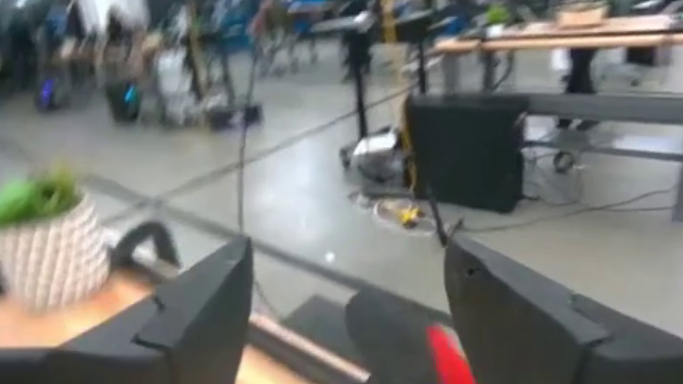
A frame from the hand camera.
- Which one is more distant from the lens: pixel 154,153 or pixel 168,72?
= pixel 168,72
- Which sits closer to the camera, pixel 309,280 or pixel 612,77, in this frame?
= pixel 309,280
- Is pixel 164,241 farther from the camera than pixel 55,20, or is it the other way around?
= pixel 55,20
